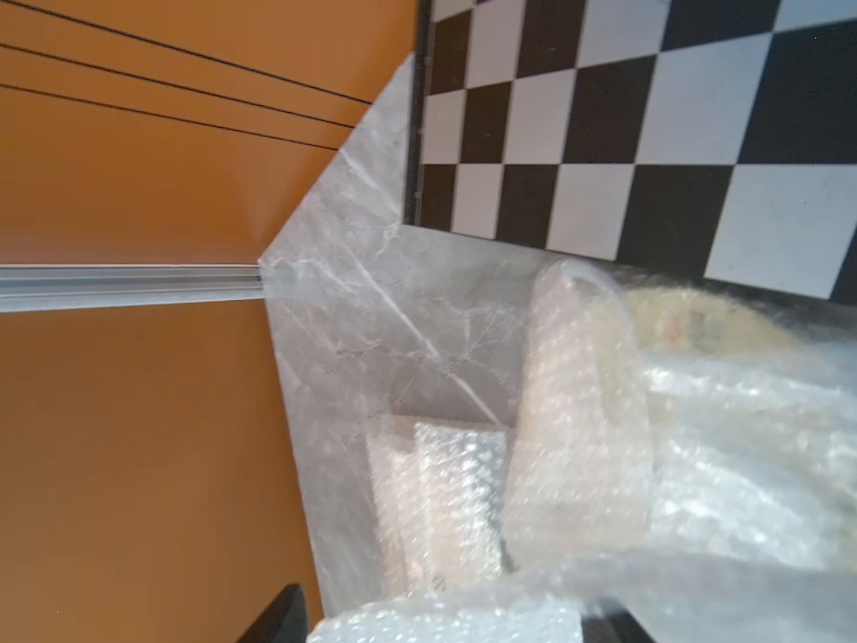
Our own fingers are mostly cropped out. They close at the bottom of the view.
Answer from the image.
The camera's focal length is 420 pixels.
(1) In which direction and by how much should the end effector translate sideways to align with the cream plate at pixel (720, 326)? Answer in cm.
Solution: 10.4 centimetres right
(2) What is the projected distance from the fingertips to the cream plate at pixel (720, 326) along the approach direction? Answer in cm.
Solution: 8.9 centimetres
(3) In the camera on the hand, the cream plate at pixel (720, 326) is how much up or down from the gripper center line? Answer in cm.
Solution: 3.0 centimetres up
